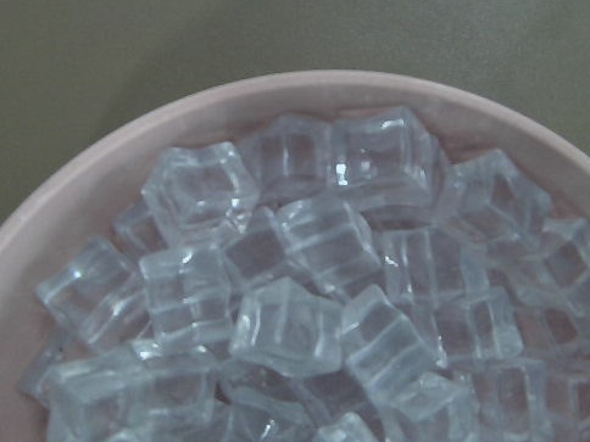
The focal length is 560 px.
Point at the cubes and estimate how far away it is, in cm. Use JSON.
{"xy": [315, 300], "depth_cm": 16.3}
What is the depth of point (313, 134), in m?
0.16
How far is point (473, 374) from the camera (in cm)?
17.0
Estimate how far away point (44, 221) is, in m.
0.15
